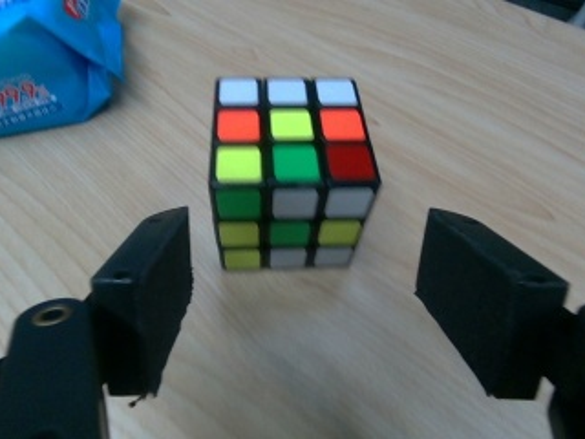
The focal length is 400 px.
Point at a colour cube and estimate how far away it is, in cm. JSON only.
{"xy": [295, 174], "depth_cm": 12.7}
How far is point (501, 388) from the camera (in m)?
0.073
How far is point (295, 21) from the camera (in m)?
0.286
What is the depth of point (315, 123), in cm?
14.0
